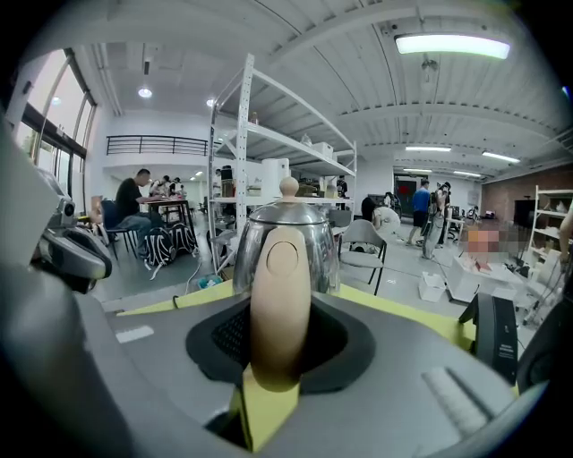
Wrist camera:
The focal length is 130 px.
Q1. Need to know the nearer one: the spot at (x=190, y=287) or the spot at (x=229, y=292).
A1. spot at (x=229, y=292)

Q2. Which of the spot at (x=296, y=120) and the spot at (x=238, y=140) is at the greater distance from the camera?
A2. spot at (x=296, y=120)

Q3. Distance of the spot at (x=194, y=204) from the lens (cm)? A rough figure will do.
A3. 551

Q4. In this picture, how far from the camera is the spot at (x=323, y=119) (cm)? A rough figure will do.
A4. 115

